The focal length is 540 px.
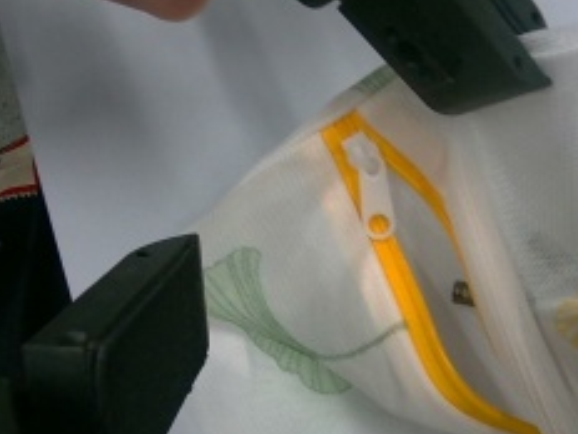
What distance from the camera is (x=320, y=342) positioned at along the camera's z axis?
150 mm

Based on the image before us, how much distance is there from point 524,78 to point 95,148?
152 millimetres

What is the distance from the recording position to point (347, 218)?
142 mm

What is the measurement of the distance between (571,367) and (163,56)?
172 millimetres

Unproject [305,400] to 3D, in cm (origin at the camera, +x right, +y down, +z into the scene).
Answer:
(0.5, 5.4, 15.8)

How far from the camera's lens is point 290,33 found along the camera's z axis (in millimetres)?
197

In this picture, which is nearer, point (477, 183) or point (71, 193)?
point (477, 183)

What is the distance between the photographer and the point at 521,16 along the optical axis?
0.102 metres

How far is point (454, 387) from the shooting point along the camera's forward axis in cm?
11.1

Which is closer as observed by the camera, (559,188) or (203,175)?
(559,188)

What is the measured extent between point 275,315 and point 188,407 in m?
0.040

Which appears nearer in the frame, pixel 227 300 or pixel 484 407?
pixel 484 407

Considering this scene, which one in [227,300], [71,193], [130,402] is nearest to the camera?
[130,402]

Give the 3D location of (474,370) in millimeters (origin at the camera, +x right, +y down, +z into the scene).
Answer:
(46, 38, 127)

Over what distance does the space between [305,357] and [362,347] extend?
26mm

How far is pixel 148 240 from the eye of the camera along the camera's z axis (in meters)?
0.186

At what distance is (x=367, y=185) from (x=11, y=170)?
0.684ft

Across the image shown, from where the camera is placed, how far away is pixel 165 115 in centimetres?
19.9

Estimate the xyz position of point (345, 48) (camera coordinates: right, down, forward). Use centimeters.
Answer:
(2.0, -5.9, 18.9)

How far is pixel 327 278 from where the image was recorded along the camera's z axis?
146mm

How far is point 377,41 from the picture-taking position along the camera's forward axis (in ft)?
0.344

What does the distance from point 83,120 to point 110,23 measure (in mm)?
41

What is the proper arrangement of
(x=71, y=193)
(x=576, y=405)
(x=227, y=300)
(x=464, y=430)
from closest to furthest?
(x=576, y=405) → (x=464, y=430) → (x=227, y=300) → (x=71, y=193)
